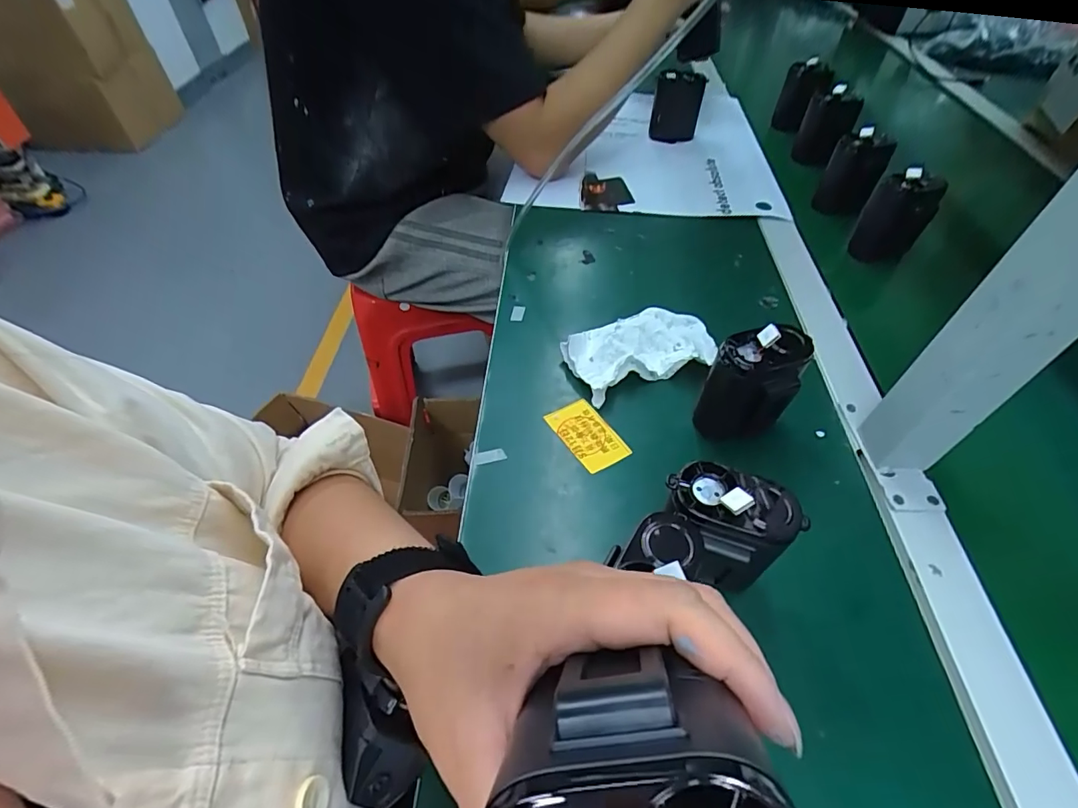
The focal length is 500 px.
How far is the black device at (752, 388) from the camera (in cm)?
36.8
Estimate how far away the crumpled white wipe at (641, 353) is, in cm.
44.0
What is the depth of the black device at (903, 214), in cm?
54.0
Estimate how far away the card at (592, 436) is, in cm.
39.3
